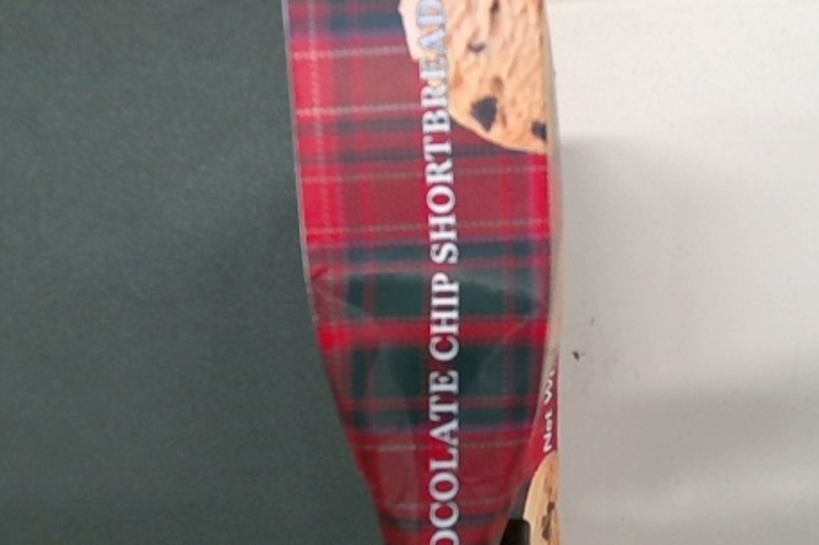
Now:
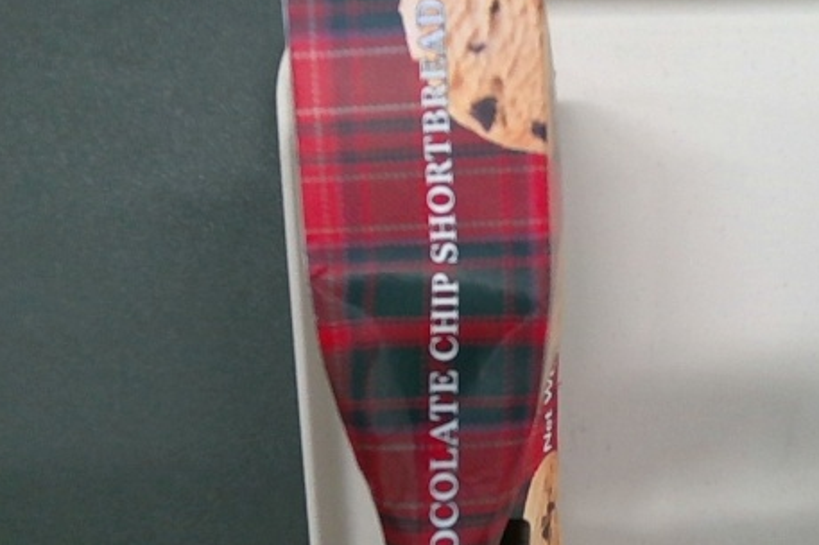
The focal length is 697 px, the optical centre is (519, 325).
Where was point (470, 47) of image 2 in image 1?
moved
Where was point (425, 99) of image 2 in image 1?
moved
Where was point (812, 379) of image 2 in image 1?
[814, 310]
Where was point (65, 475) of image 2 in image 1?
[167, 420]
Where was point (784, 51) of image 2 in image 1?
[775, 23]
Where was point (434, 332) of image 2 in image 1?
moved
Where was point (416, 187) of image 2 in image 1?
moved
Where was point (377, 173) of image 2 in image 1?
moved
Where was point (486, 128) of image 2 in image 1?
moved
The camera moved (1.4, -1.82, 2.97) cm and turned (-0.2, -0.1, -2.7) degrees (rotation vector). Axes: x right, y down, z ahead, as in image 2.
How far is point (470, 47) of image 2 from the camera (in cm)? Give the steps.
Match in image 1: it moved, so can't triangulate
Depth ≈ 10.2 cm
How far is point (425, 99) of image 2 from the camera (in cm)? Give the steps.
Match in image 1: it moved, so can't triangulate
Depth ≈ 10.1 cm
